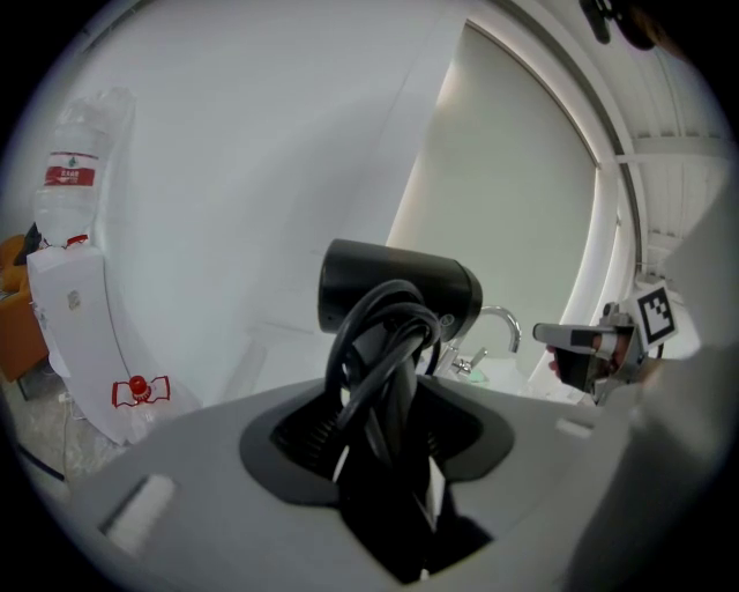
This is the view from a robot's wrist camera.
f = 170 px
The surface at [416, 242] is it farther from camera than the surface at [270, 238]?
Yep.
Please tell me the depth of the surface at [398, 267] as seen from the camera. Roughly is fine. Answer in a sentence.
The surface at [398, 267] sits about 4 in away.
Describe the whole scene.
A black cylindrical device with looped black cables sits on a grey surface in the middle of a fisheye view. On the left, a large clear bottle with a red and white label stands on a white unit near something orange. On the right are a curved silver faucet, a handheld device with a black and white square marker, and a pale panel with a lit edge.
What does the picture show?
A fisheye view of a white room with a black cylindrical device and looped cables in front, and a silver faucet behind it.
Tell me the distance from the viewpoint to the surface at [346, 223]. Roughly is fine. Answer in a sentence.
It's about 14 in away.
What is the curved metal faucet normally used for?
Dispensing water
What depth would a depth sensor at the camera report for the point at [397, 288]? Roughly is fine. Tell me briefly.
4 in or so.
